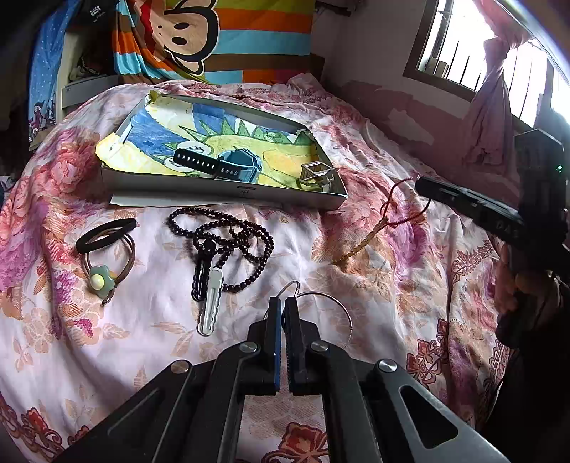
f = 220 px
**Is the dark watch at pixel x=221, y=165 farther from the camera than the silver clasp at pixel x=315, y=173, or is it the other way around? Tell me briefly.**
The silver clasp lies farther out.

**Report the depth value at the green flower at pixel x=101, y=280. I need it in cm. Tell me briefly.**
Around 12.2 cm.

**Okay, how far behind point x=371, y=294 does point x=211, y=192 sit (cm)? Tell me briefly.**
I'd say 4.7 cm.

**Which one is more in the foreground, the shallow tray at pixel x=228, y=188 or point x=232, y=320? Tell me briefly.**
Point x=232, y=320, I think.

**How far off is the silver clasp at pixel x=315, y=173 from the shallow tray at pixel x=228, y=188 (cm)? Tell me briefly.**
Approximately 14.5 cm.

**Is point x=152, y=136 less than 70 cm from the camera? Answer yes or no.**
Yes

